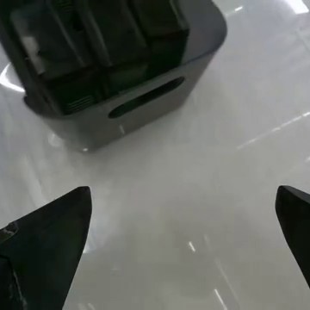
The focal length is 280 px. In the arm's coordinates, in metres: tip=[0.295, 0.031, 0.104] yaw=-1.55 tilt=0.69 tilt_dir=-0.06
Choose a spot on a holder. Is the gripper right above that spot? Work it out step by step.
Holder: at (105, 60)
Going straight down, the gripper lands at: (169, 226)
Offset right in the picture ≈ -0.042 m
Offset up in the picture ≈ 0.086 m
Picture right, in the arm's axes = (cos(yaw), sin(yaw)) = (cos(-1.55), sin(-1.55)) = (0.021, -1.000)
Picture up, in the arm's axes = (-sin(yaw), cos(yaw)) = (1.000, 0.021)
Move = offset right × picture right + offset up × picture up = -0.042 × (0.021, -1.000) + 0.086 × (1.000, 0.021) = (0.085, 0.044) m
Goal = tip + move = (0.295, 0.031) + (0.085, 0.044) = (0.380, 0.075) m
Distance to move = √(0.085² + 0.044²) = 0.096 m
Lined up (within 0.02 m)? 0.096 ≥ 0.02, so no
